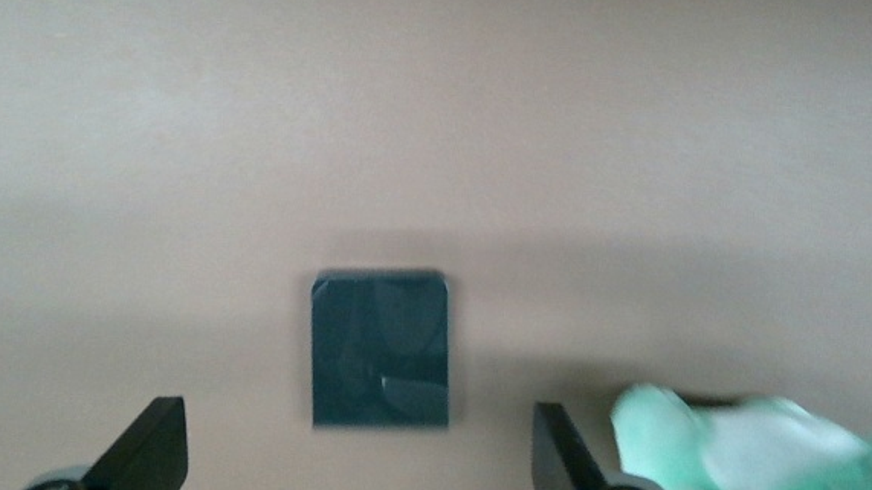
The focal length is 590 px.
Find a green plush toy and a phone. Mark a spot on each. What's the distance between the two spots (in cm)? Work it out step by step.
Green plush toy: pixel (736, 452), depth ≈ 24.6 cm
Phone: pixel (381, 348), depth ≈ 32.3 cm
Difference across the image ≈ 15.4 cm
Depth difference = 32.3 - 24.6 = 7.7 cm
Total distance = sqrt(difference across the image^2 + depth difference^2) = sqrt(15.4^2 + 7.7^2) = 17.2 cm
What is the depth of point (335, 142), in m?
0.325
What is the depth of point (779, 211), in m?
0.323
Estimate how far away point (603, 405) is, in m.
0.329
